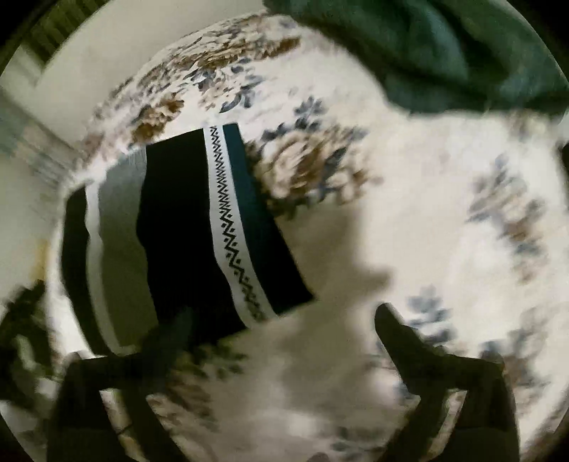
(1) distance from camera to the spot at pixel x=124, y=106 in cm? Number only.
Solution: 27.4
(2) Depth-wise, the spot at pixel x=389, y=185 or the spot at pixel x=367, y=415: which comes first?
Solution: spot at pixel x=367, y=415
(3) At what distance from the camera does the spot at pixel x=448, y=228 appear in cm? Number only.
Solution: 13.2
(4) For this image, determine the depth of the spot at pixel x=339, y=310. Answer in cm. Number only.
Solution: 13.2
(5) How far into the scene is the spot at pixel x=342, y=363, counting from the camera in cm? Number only.
Solution: 12.1
(6) Determine whether the spot at pixel x=341, y=96 is located at a distance greater than 9 cm from the camera. True or false?
Solution: true
(7) Distance, the spot at pixel x=342, y=363 to the spot at pixel x=124, y=106 in cm? Number only.
Solution: 50.7
